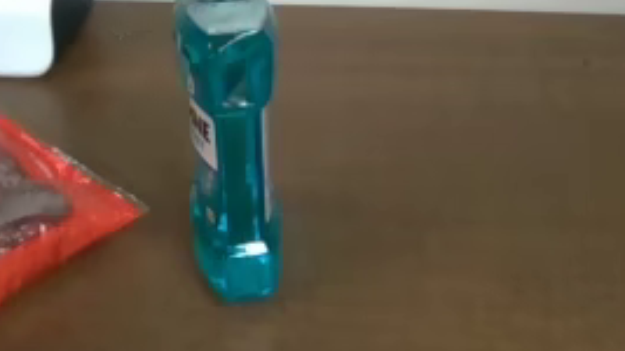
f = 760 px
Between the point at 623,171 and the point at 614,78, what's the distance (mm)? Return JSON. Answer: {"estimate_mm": 114}
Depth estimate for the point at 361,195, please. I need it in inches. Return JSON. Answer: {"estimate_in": 16.2}
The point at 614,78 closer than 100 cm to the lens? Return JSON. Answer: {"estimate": true}
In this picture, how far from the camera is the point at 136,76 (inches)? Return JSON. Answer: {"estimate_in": 20.6}
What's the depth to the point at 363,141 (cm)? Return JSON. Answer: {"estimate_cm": 45.5}
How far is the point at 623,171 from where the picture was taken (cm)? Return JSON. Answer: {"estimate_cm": 42.9}
